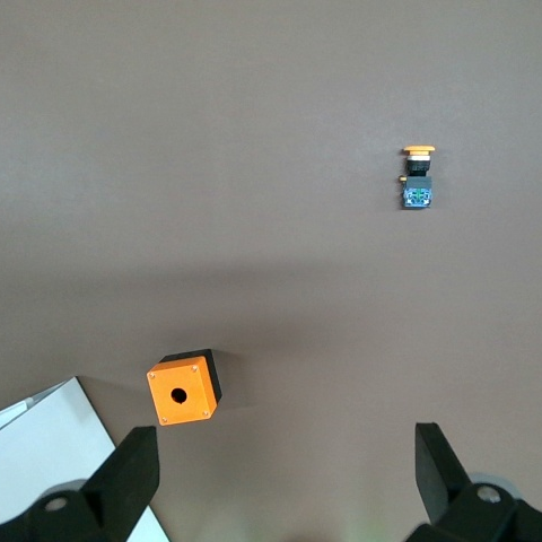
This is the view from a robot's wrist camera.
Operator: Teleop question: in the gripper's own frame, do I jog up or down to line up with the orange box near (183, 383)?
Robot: down
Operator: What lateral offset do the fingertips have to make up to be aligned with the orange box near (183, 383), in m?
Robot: 0.158 to the left
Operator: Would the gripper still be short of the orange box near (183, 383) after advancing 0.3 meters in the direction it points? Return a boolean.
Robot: true
